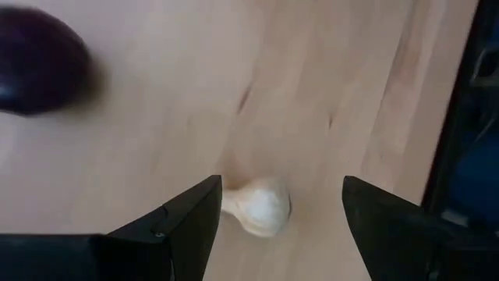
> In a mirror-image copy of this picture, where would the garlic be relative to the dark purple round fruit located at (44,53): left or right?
left
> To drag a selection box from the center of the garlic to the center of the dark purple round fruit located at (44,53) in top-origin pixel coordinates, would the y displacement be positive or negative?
negative
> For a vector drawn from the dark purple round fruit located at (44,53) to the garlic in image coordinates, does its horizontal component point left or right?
right
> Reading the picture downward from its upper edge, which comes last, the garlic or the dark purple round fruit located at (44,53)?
the garlic
